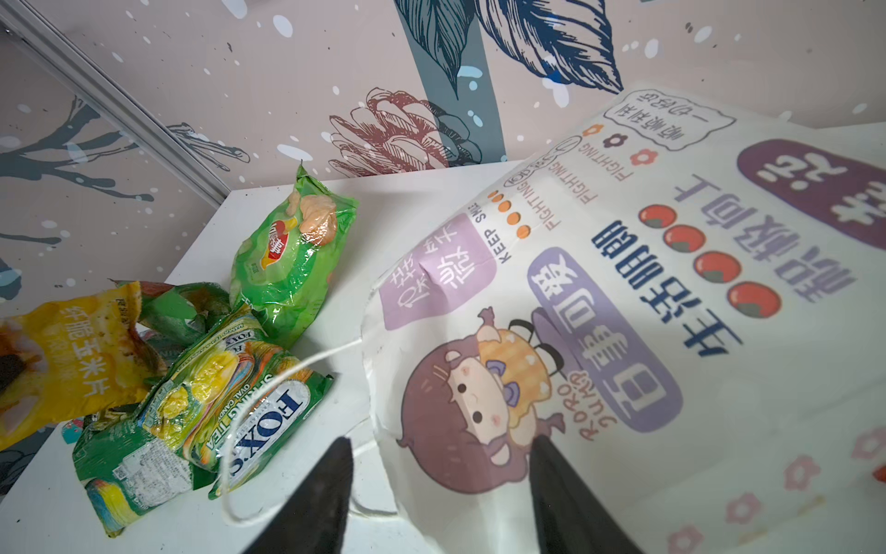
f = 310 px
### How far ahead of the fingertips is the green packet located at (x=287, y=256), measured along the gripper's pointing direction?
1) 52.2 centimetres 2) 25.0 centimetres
2

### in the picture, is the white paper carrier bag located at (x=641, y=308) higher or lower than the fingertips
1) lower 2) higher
2

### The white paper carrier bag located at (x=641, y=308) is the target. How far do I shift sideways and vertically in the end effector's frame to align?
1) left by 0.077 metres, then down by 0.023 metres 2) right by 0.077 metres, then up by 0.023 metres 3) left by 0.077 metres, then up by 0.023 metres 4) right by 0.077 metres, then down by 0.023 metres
2

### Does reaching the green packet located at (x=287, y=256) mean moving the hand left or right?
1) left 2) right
1

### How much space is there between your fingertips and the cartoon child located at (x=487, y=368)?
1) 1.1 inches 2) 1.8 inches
2

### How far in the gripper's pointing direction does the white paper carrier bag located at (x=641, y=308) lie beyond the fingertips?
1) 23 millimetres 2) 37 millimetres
2

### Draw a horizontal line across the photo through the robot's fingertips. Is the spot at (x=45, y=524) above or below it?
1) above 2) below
2

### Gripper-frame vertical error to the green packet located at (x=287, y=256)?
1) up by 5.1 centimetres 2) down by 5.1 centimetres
2

